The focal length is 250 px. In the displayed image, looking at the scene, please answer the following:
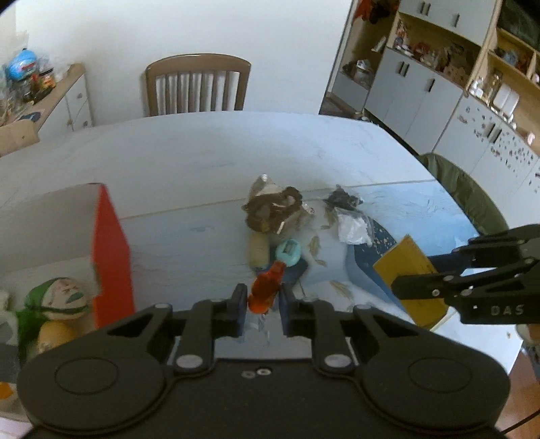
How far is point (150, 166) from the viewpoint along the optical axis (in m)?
0.391

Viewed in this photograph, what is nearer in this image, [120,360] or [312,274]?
[120,360]

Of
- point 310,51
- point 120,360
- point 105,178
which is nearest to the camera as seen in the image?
point 120,360

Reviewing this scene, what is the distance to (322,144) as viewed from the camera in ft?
1.738

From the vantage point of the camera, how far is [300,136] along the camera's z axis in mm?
532

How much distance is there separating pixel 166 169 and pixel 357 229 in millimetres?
320

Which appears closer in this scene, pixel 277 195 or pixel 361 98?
pixel 277 195

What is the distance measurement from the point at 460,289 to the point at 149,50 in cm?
123.8

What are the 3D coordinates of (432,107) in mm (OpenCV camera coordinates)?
(1473, -1074, 1662)

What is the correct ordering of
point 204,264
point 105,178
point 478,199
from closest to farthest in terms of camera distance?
point 204,264
point 105,178
point 478,199

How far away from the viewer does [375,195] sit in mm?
448

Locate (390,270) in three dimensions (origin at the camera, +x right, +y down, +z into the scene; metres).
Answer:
(0.098, 0.032, 0.178)

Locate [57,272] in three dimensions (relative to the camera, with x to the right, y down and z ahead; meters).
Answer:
(-0.267, 0.055, 0.237)

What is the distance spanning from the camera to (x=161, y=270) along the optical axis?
11.06 inches

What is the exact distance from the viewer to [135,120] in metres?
0.481

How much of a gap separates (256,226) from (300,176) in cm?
16.4

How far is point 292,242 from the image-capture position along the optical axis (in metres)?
0.318

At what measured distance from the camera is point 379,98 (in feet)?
7.237

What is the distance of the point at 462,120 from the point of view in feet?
4.695

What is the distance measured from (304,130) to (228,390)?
582 mm

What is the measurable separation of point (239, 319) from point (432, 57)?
2.908 metres

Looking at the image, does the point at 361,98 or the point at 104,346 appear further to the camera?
the point at 361,98

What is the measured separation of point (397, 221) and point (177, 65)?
980 mm
